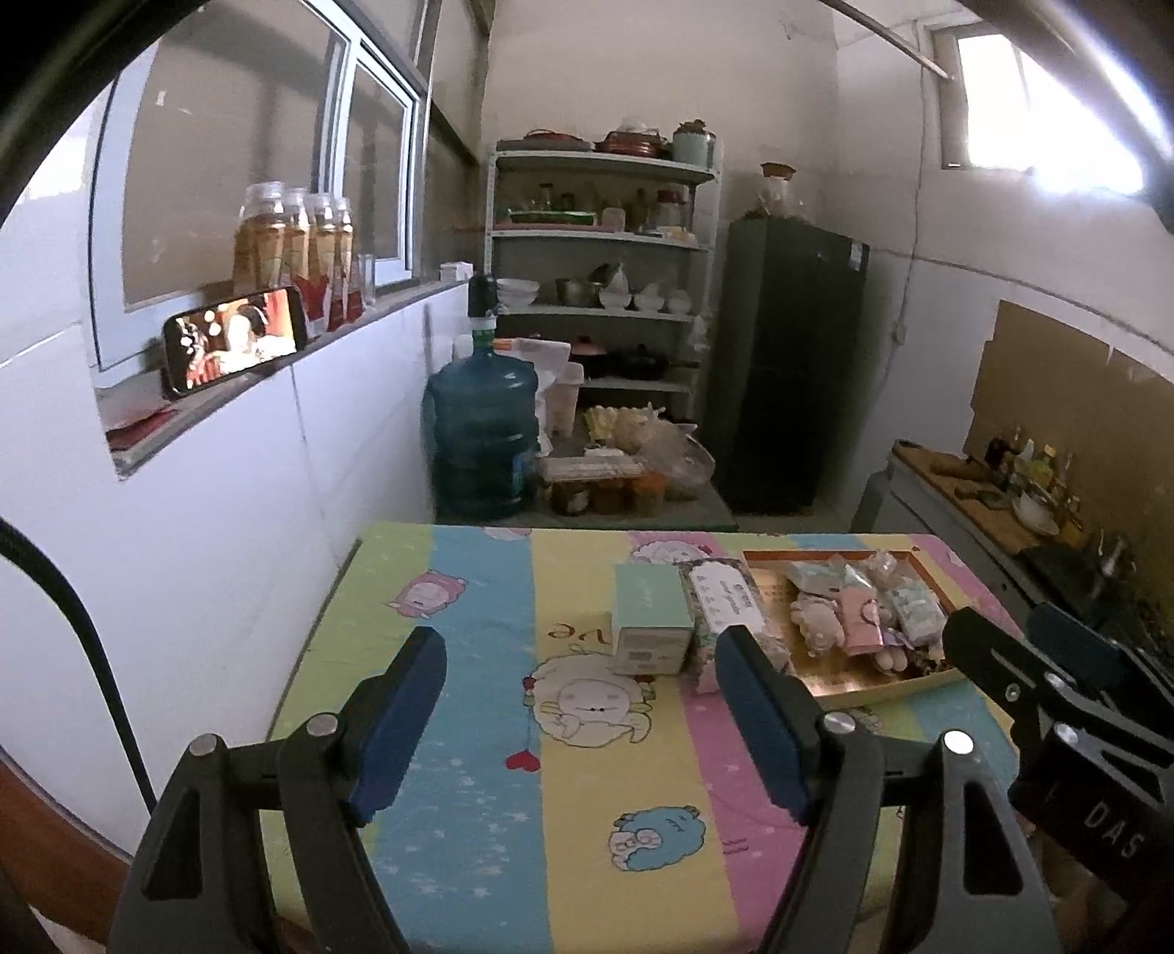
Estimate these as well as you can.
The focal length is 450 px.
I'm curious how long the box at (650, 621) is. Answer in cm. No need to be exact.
11 centimetres
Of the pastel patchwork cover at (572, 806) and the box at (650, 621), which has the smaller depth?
the pastel patchwork cover
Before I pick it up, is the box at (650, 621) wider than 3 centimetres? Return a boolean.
true
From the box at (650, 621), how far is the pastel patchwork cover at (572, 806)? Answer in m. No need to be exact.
0.17 metres
